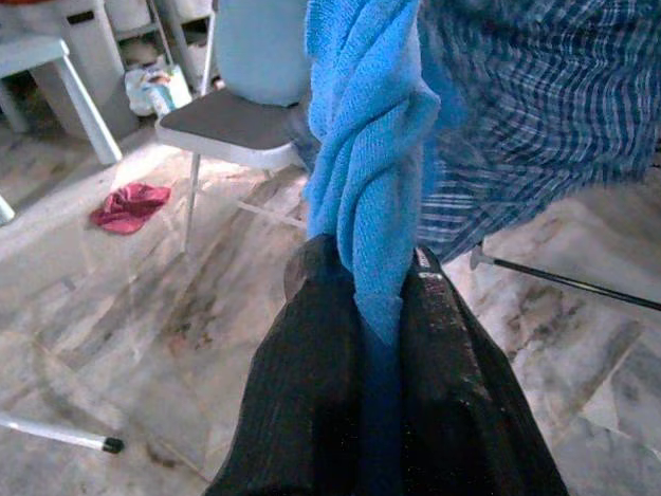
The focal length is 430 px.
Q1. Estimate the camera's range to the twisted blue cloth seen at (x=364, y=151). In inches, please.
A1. 3.0 in.

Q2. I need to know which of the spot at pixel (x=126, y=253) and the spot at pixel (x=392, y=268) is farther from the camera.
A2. The spot at pixel (x=126, y=253).

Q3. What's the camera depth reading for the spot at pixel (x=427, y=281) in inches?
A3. 2.9 in.

